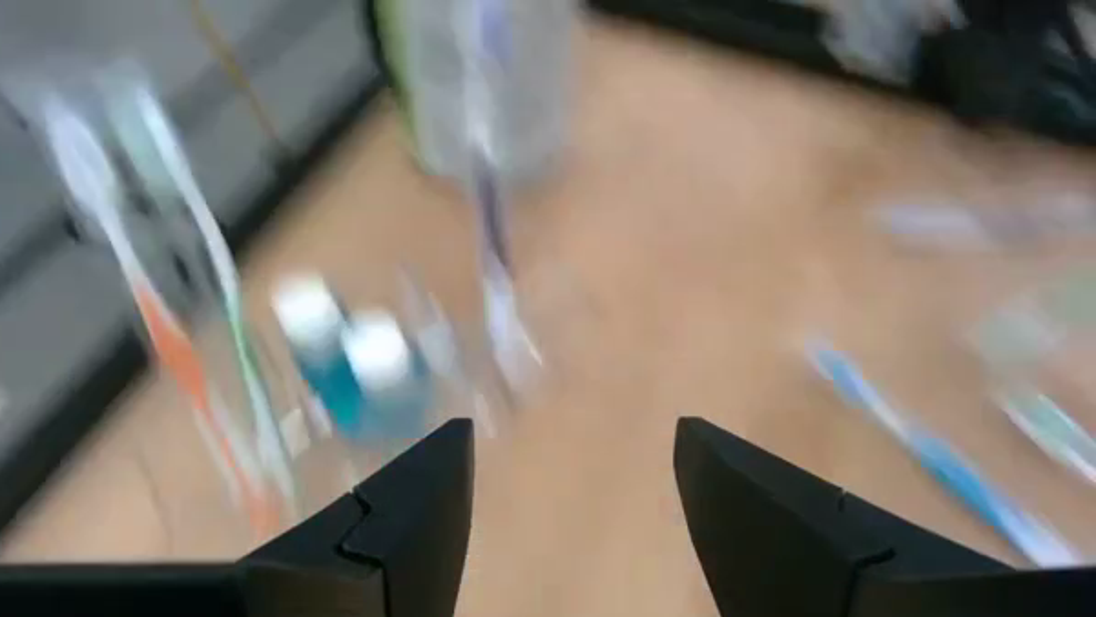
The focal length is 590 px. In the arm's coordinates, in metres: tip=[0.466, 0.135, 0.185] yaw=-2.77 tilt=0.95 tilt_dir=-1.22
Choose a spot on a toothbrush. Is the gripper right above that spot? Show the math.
Toothbrush: pixel (1020, 528)
Where the gripper would land: (531, 613)
Offset right in the picture ≈ 0.231 m
Offset up in the picture ≈ 0.036 m
Picture right, in the arm's axes = (cos(yaw), sin(yaw)) = (cos(-2.77), sin(-2.77)) = (-0.932, -0.363)
Picture up, in the arm's axes = (-sin(yaw), cos(yaw)) = (0.363, -0.932)
Move = offset right * picture right + offset up * picture up = 0.231 * (-0.932, -0.363) + 0.036 * (0.363, -0.932) = (-0.202, -0.117) m
Target = tip + move = (0.466, 0.135) + (-0.202, -0.117) = (0.264, 0.018) m
Distance to move = sqrt((-0.202)^2 + (-0.117)^2) = 0.233 m
Lined up (within 0.02 m)? 0.233 >= 0.02, so no
